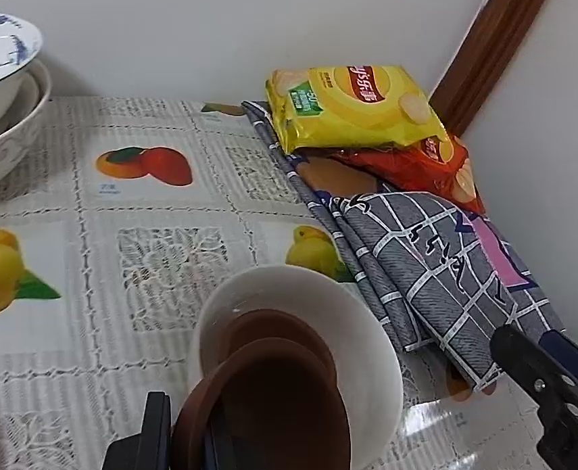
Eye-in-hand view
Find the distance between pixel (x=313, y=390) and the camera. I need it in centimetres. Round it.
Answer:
about 13 centimetres
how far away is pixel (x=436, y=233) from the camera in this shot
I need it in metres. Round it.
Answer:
about 0.38 metres
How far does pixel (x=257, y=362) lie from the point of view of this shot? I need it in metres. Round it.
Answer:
about 0.12 metres
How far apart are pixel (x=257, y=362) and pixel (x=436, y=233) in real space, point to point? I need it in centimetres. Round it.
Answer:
about 30 centimetres
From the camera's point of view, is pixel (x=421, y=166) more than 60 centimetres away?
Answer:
no
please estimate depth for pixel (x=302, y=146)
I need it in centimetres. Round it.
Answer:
about 40 centimetres
